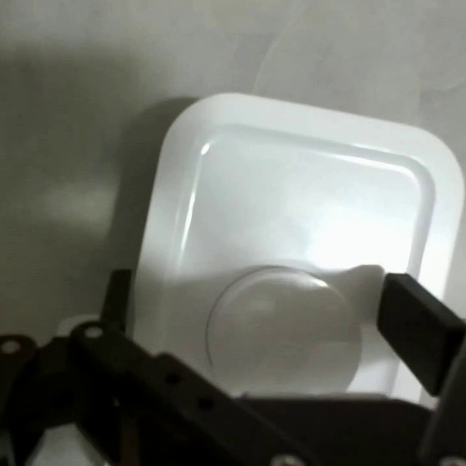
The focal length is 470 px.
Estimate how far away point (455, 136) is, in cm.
19.6
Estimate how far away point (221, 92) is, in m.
0.191
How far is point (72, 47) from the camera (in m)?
0.187
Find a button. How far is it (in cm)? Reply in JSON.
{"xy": [285, 331], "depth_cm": 16.5}
